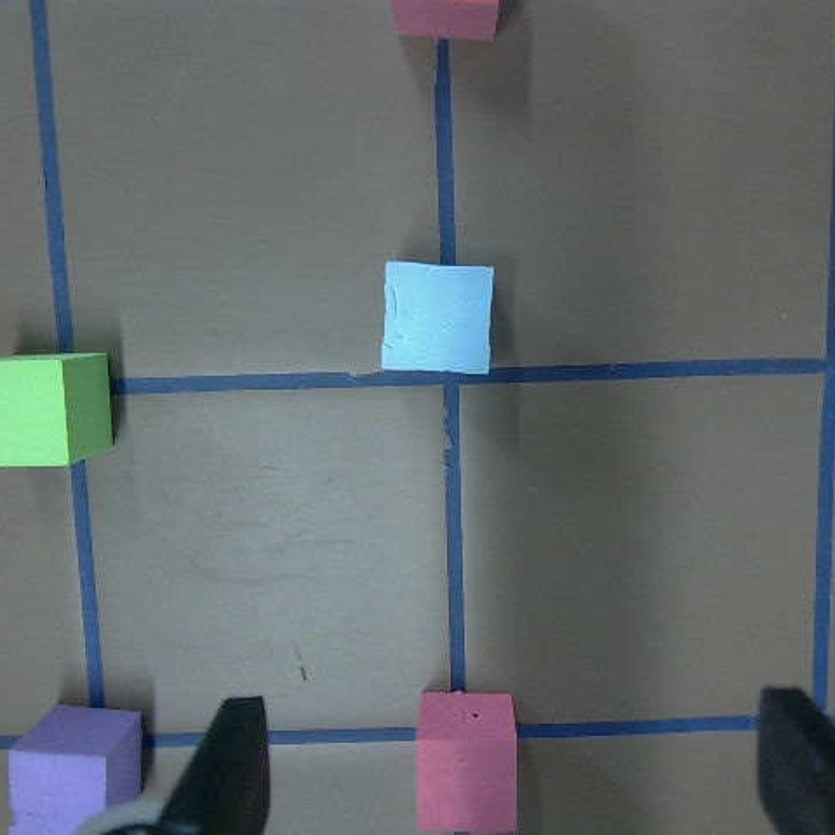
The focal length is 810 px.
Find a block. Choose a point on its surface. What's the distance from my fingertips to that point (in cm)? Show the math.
Where the fingertips would meet: at (507, 710), depth: about 16.0 cm
Block: at (32, 409), depth: about 45.2 cm
Ahead = object depth - fingertip depth = 45.2 - 16.0 = 29.2 cm
Right of the fingertips: about -24.4 cm
Down from the fingertips: about -6.4 cm
Straight-line distance = sqrt(ahead^2 + right^2 + down^2) = sqrt(29.2^2 + (-24.4)^2 + (-6.4)^2) = 38.6 cm
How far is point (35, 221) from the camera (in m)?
0.497
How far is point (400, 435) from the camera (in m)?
0.515
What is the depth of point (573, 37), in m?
0.483
